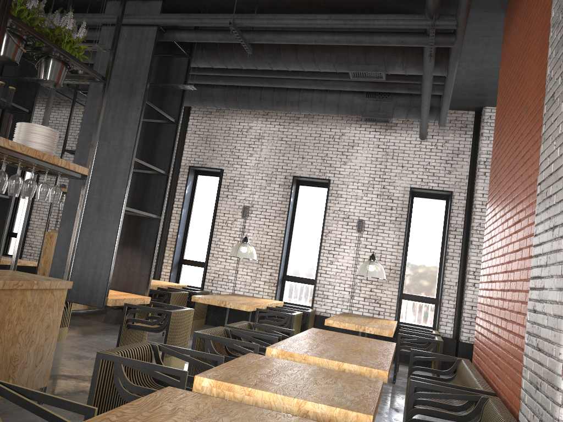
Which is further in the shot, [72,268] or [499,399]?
[72,268]

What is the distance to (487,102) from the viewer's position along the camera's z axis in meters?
9.06

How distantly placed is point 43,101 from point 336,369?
1134 cm

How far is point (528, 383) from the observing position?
2.92m

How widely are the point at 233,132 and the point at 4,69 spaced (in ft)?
14.9

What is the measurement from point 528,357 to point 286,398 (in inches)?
61.1

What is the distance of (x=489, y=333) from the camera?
183 inches

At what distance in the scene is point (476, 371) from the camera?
4.68 m

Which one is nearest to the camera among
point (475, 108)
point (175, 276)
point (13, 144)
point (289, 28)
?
point (13, 144)

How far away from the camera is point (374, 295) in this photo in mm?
9505

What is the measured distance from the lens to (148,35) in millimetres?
6246

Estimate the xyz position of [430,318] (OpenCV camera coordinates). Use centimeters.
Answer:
(289, 229, 945)

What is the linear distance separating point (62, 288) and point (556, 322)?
12.0 ft

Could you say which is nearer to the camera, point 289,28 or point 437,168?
point 289,28

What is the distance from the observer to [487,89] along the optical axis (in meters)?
8.49

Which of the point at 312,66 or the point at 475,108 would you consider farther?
the point at 475,108

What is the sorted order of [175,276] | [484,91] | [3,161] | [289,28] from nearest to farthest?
[3,161] < [289,28] < [484,91] < [175,276]

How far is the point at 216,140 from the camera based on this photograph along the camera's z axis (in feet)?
35.9

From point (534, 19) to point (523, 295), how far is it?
239cm

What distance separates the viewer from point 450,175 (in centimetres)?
951

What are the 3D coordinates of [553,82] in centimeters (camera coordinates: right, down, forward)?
(174, -76, 313)

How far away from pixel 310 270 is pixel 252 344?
19.4 feet

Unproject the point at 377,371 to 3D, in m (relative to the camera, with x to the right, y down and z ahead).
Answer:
(0.75, 1.33, 3.80)
